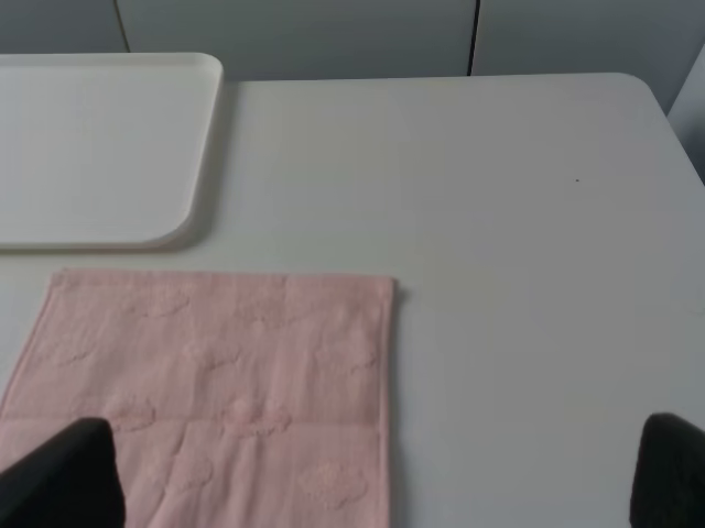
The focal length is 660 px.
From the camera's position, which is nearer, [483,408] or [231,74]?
[483,408]

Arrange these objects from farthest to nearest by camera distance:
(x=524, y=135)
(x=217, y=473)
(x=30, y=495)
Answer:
(x=524, y=135), (x=217, y=473), (x=30, y=495)

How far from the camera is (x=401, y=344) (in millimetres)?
438

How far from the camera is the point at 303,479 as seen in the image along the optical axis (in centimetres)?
37.3

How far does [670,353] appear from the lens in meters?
0.433

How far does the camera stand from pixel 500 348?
1.430ft

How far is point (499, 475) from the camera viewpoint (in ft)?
1.241

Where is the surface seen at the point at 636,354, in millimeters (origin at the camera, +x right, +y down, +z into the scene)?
(185, 55, 432)

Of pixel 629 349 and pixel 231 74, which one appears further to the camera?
pixel 231 74

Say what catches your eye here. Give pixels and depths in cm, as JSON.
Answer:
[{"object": "pink towel", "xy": [221, 364], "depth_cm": 42.6}]

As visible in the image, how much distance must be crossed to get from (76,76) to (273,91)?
192 millimetres

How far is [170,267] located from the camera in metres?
0.484

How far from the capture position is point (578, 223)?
51.1 cm

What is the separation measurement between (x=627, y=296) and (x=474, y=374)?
0.426 ft

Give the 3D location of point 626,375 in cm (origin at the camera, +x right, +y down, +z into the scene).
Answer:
(17.4, 6.7, 42.2)

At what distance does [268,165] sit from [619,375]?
1.037ft

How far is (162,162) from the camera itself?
56.0 centimetres

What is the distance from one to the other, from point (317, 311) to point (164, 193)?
17.5 cm
